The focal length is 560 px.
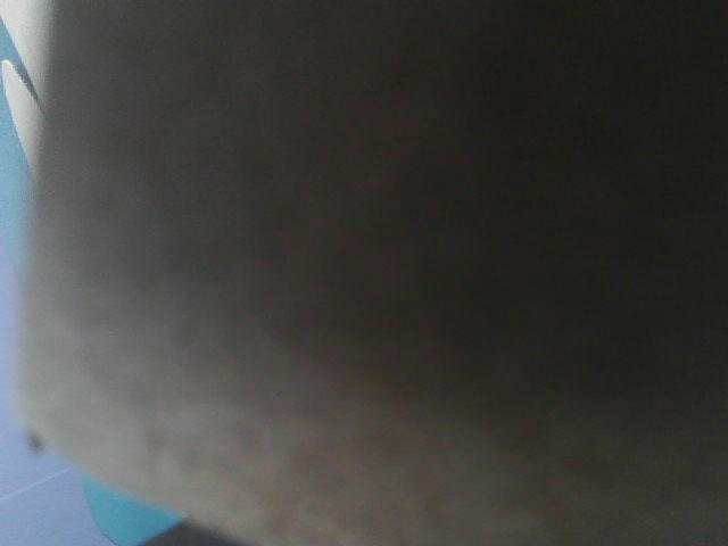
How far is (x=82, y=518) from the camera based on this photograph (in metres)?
1.224
